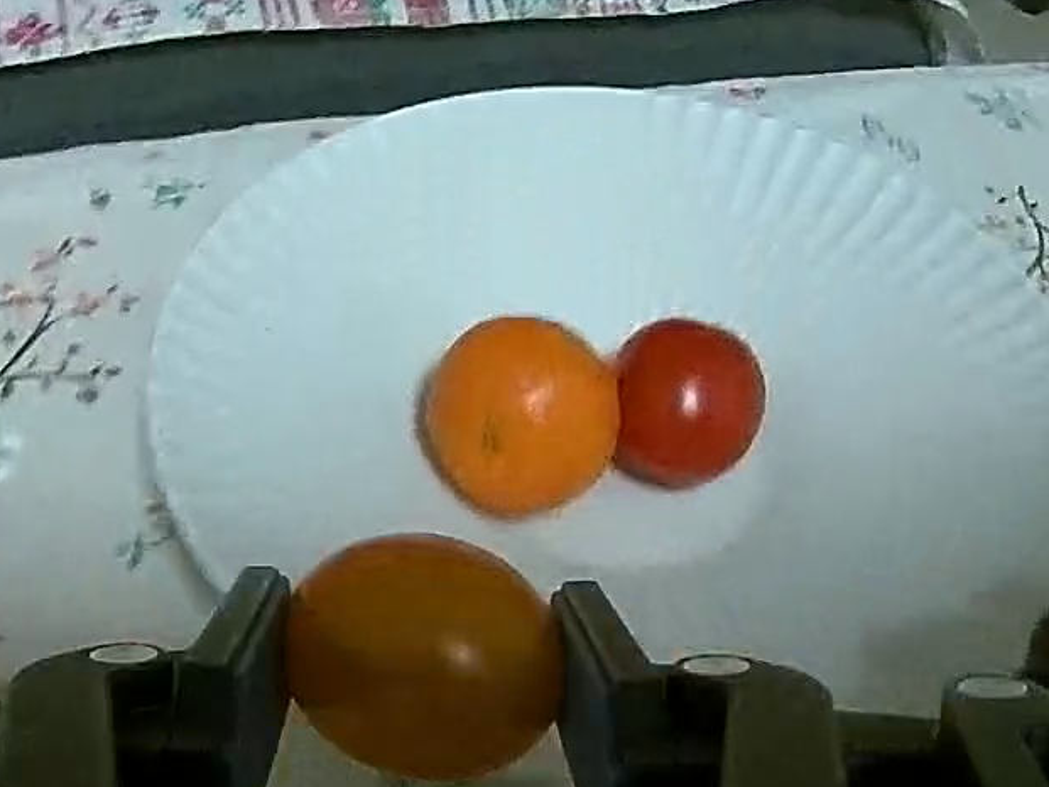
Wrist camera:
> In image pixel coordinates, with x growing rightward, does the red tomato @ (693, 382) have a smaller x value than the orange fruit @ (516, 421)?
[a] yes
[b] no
b
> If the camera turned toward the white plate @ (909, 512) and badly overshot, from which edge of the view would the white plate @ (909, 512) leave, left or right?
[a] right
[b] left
b
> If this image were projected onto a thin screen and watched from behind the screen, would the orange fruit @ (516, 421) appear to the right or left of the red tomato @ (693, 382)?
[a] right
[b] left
a
